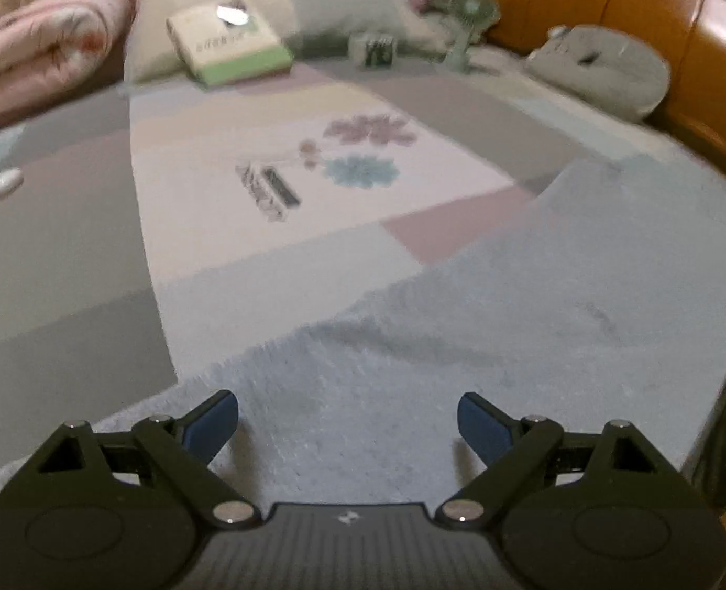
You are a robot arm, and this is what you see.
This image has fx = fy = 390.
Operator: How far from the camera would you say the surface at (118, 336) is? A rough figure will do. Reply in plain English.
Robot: The surface at (118, 336) lies at roughly 8 inches from the camera.
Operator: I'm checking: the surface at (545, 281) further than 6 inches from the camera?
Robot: yes
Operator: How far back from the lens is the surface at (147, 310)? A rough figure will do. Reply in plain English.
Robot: The depth of the surface at (147, 310) is 9 inches.
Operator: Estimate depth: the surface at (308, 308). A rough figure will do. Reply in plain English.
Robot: The surface at (308, 308) has a depth from the camera of 9 inches.
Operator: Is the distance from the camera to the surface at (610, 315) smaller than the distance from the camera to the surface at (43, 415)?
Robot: no
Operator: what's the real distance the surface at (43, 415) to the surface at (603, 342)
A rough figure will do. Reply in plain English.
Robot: The vector from the surface at (43, 415) to the surface at (603, 342) has a length of 14 inches.
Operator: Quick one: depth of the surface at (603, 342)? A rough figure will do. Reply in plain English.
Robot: The surface at (603, 342) has a depth from the camera of 9 inches.
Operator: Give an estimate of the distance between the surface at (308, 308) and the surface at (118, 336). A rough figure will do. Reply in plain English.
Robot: The distance from the surface at (308, 308) to the surface at (118, 336) is 5 inches.
